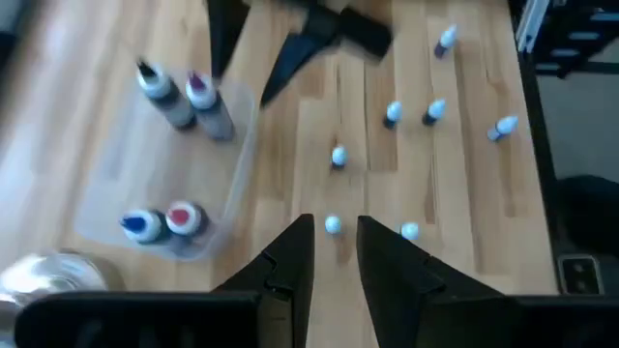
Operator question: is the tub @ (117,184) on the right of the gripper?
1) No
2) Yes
1
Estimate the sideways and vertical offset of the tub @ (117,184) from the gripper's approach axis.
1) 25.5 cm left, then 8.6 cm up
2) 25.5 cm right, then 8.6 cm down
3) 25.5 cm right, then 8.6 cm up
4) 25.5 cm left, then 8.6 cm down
4
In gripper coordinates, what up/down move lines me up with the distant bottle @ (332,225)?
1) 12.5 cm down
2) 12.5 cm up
1
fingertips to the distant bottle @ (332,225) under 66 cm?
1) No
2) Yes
2
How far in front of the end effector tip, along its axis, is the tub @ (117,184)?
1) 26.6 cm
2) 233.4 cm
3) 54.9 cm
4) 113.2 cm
1
